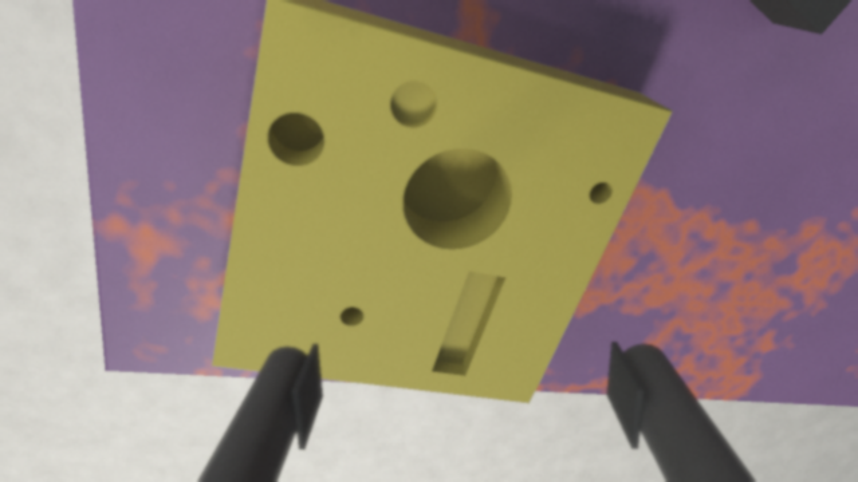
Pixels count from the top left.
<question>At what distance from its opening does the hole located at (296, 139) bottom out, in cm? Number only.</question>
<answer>1.3</answer>
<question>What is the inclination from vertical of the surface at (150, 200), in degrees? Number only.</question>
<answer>90</answer>
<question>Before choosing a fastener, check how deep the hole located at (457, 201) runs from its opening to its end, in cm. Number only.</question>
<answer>2.1</answer>
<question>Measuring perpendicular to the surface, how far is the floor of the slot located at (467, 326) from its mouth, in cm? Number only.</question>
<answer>0.7</answer>
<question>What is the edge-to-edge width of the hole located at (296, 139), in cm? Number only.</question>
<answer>1.7</answer>
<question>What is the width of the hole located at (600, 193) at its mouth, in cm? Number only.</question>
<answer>0.8</answer>
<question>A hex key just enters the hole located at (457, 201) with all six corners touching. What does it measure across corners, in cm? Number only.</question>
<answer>3.6</answer>
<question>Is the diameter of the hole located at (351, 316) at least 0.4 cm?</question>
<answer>yes</answer>
